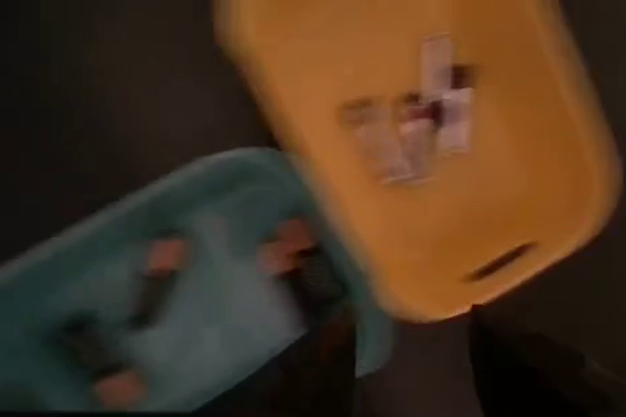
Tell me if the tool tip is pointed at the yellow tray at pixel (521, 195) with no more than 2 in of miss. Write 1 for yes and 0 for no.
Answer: 0
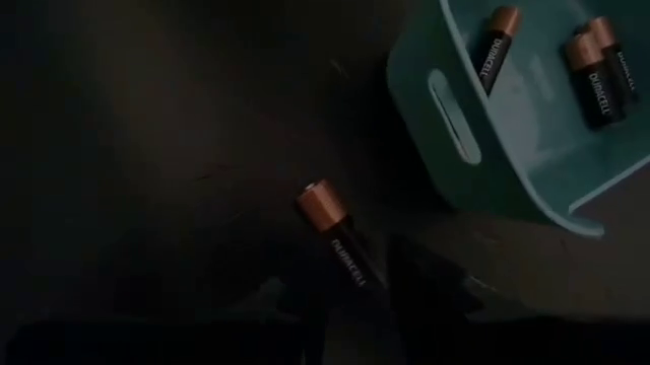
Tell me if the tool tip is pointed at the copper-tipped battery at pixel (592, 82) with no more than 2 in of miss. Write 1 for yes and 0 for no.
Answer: 0
